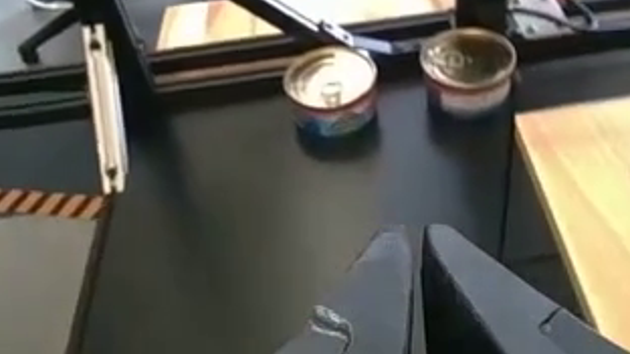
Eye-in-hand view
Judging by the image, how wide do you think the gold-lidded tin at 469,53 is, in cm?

8.0 cm

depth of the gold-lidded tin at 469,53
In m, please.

Somewhere near 0.629 m.

